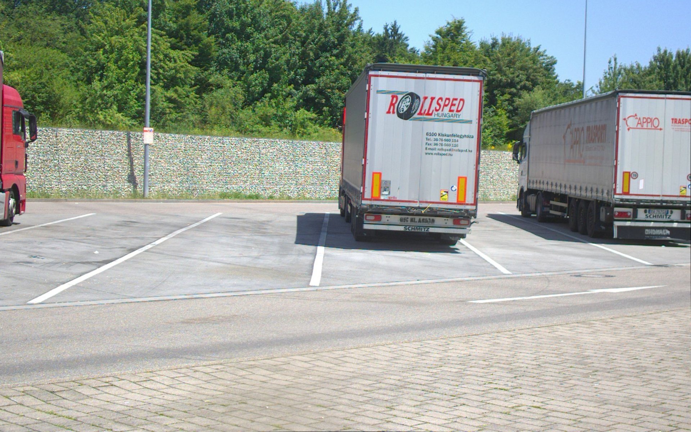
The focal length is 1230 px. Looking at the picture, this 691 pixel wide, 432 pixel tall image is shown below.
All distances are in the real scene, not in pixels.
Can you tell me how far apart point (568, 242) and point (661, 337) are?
2044cm

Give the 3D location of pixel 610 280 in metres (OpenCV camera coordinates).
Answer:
(4.58, 1.17, 21.14)

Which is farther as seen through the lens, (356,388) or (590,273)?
(590,273)

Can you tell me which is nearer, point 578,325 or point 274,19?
point 578,325

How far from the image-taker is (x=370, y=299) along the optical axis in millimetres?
16752

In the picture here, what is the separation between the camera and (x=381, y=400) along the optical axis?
26.7ft

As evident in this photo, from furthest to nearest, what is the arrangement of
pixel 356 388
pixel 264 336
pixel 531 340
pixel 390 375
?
pixel 264 336, pixel 531 340, pixel 390 375, pixel 356 388

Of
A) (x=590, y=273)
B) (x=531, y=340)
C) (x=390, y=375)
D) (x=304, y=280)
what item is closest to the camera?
(x=390, y=375)

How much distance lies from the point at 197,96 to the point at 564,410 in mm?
45739

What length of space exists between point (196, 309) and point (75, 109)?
35144mm

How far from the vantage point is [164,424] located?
7.18 meters

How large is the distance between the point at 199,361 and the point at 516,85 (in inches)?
2425

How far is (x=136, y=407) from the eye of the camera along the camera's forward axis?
771cm

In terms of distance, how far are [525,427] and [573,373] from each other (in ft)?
6.58

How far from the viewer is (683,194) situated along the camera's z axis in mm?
31916

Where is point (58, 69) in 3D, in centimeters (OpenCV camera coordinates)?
(-1137, -563, 4930)

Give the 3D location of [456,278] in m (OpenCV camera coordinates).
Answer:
(1.95, 1.14, 21.17)

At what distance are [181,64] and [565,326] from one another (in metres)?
42.8

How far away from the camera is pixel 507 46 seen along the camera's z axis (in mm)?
74389

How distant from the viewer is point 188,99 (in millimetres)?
52671

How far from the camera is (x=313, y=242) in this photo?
1104 inches

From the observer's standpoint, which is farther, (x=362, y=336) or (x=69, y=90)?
(x=69, y=90)

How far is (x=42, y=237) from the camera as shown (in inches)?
1036
